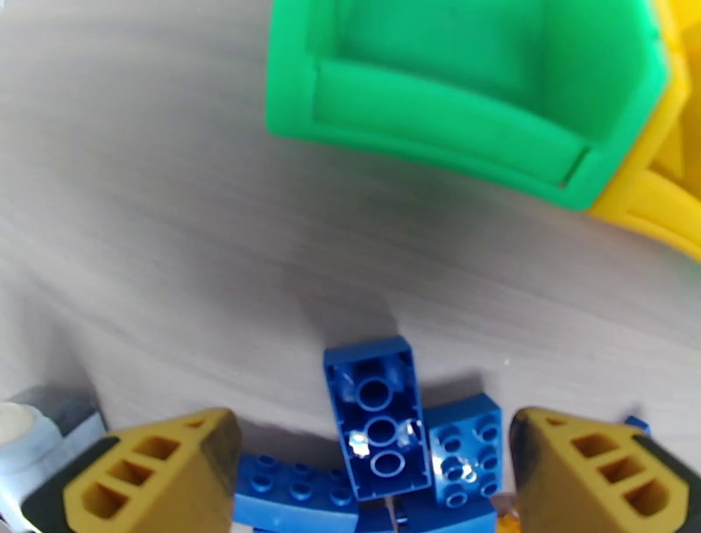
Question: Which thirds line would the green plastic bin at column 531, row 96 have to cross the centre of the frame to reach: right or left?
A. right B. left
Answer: B

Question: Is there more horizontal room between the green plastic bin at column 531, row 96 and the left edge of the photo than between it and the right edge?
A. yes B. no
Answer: A

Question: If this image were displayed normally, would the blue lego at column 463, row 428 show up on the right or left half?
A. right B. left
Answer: A

